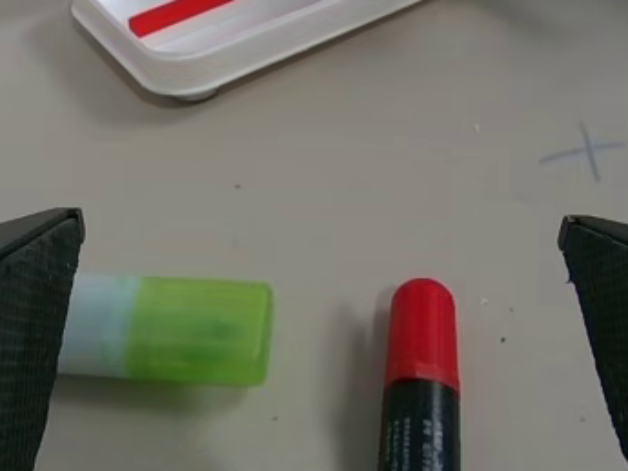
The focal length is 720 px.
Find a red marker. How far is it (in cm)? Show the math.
Pixel: (419, 453)
Opposite edges: (379, 451), (459, 451)
Size in pixels = 459 - 379 = 80 px
Actual size ~ 1.7 cm
Distance from the camera = focal length * actual size / size in pixels = 720 * 1.7 / 80 = 15.3 cm
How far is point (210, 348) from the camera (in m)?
0.169
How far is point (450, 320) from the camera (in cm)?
17.8
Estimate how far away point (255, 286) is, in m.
0.180
